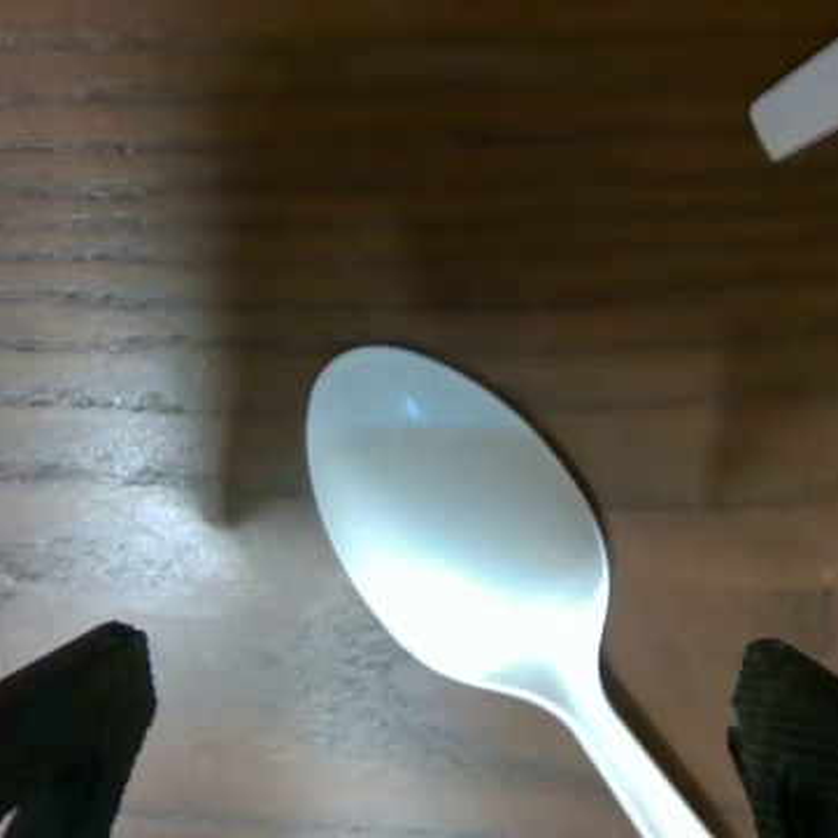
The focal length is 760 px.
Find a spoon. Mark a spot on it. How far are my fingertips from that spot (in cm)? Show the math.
Where the fingertips would meet: pixel (436, 693), depth ~ 9.5 cm
Spoon: pixel (462, 531), depth ~ 11.6 cm
Forward = object depth - fingertip depth = 11.6 - 9.5 = 2.1 cm
Right of the fingertips ~ 0.4 cm
Down from the fingertips ~ -1.7 cm
Distance = sqrt(forward**2 + right**2 + down**2) = sqrt(2.1**2 + 0.4**2 + (-1.7)**2) = 2.7 cm
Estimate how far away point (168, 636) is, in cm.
12.4
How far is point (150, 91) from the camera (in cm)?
9.4
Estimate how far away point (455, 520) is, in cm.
11.6
